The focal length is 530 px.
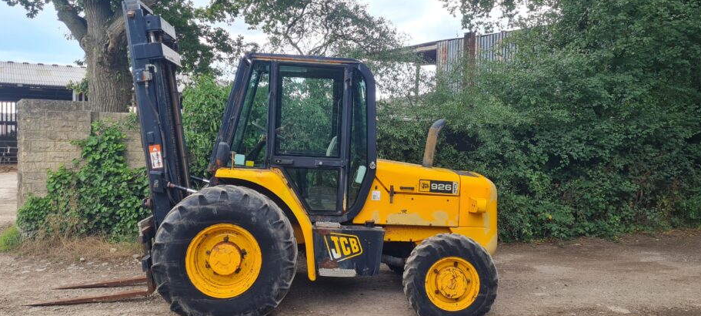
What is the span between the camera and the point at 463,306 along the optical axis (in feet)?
15.6

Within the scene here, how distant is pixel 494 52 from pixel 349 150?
748cm

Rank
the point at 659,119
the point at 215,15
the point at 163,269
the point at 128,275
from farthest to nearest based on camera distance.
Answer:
the point at 215,15 → the point at 659,119 → the point at 128,275 → the point at 163,269

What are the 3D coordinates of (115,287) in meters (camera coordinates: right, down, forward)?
(-2.51, 1.39, 5.63)

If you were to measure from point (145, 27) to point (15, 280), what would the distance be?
11.2ft

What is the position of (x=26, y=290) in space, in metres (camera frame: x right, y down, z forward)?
(-3.45, 1.40, 5.59)

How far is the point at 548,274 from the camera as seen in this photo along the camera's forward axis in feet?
22.9

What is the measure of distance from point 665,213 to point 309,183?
26.9 feet

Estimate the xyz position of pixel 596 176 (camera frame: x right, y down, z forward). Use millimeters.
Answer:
(4439, 340, 9626)

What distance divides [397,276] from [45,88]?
2153 centimetres

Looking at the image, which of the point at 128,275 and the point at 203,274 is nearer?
the point at 203,274

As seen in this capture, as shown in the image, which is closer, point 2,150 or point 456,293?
point 456,293

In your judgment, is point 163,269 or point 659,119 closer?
point 163,269

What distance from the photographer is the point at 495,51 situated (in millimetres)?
11091

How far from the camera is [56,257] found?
697 cm

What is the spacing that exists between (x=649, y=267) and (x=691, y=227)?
3509 mm

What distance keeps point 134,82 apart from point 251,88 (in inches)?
44.3

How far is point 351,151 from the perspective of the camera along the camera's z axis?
491 cm

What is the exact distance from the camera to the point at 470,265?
15.6ft

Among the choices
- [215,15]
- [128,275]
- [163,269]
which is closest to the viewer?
[163,269]

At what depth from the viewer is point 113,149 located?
7523 millimetres

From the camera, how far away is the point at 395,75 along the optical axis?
10898 millimetres

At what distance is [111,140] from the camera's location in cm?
757
